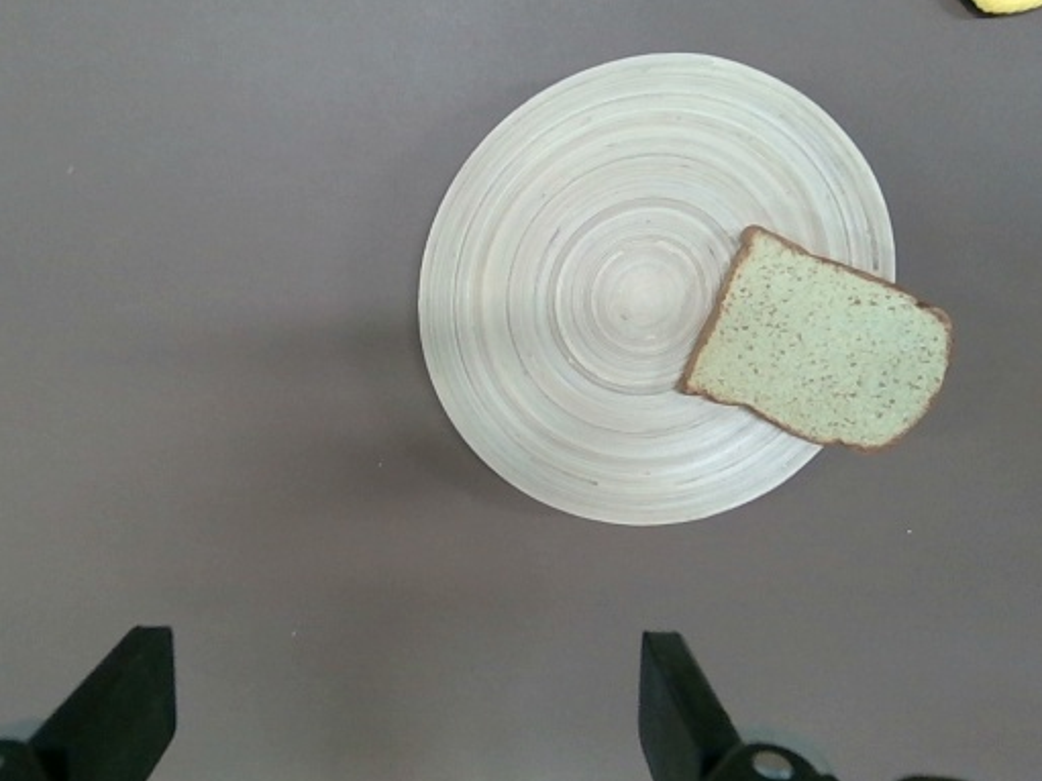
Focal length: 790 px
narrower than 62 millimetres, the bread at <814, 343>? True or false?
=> false
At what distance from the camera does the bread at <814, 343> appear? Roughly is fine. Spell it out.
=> four hundred eighty-eight millimetres
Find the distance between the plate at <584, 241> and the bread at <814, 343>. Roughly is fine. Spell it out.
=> one hundred fifty-six millimetres
